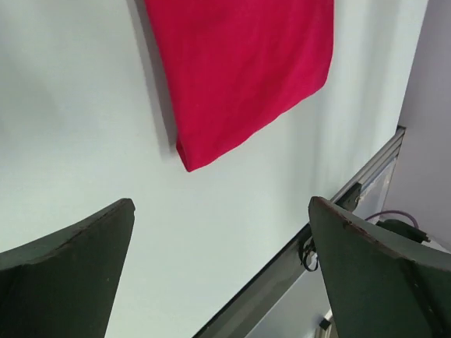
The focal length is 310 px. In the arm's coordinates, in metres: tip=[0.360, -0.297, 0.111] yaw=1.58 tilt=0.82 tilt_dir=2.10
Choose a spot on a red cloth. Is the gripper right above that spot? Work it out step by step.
Red cloth: pixel (244, 44)
Spot straight below the gripper: (122, 142)
Offset right in the picture ≈ 0.099 m
Offset up in the picture ≈ 0.057 m
Picture right, in the arm's axes = (cos(yaw), sin(yaw)) = (cos(1.58), sin(1.58)) = (-0.009, 1.000)
Picture up, in the arm's axes = (-sin(yaw), cos(yaw)) = (-1.000, -0.009)
Move = offset right × picture right + offset up × picture up = 0.099 × (-0.009, 1.000) + 0.057 × (-1.000, -0.009) = (-0.058, 0.098) m
Target = tip + move = (0.360, -0.297) + (-0.058, 0.098) = (0.302, -0.199) m
Length of the move = √((-0.058)² + 0.098²) = 0.114 m
Lined up (within 0.02 m)? 0.114 ≥ 0.02, so no
